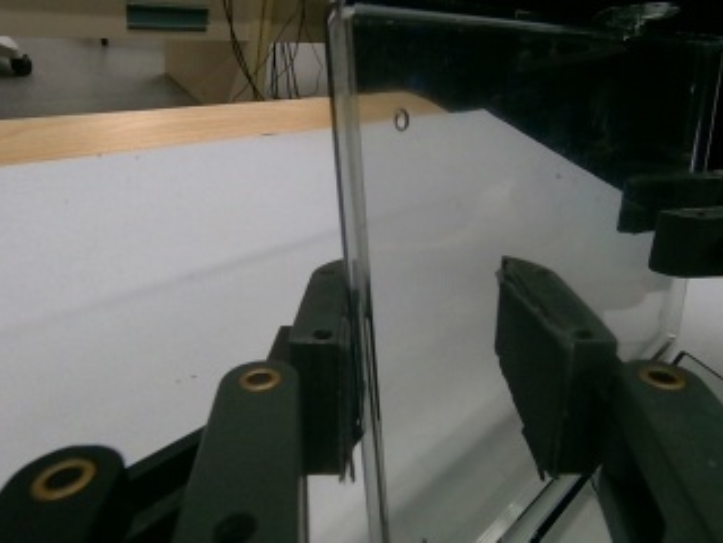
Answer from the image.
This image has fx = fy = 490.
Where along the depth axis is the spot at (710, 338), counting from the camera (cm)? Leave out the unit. 30.4
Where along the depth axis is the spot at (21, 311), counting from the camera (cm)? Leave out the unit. 20.0
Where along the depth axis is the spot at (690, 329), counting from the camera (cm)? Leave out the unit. 30.5
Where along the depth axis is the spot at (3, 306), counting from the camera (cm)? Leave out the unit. 20.0
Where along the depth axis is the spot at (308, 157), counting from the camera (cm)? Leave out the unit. 35.9
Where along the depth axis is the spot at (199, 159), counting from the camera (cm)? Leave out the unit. 32.1
